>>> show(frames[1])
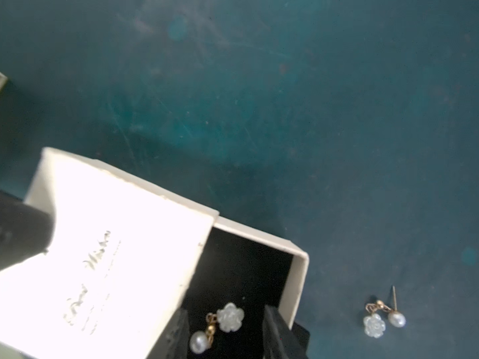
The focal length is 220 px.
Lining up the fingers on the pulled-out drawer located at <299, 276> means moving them 3.8 cm right and 1.0 cm up.
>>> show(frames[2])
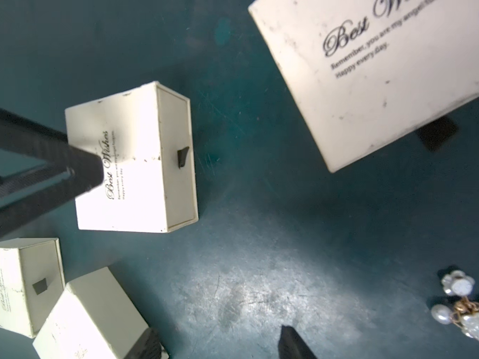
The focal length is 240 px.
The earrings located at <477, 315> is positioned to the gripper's right.
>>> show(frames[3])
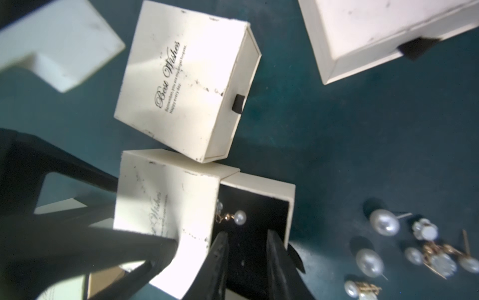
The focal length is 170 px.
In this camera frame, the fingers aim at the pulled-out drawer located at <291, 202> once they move up.
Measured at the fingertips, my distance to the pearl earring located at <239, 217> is 1.4 cm.
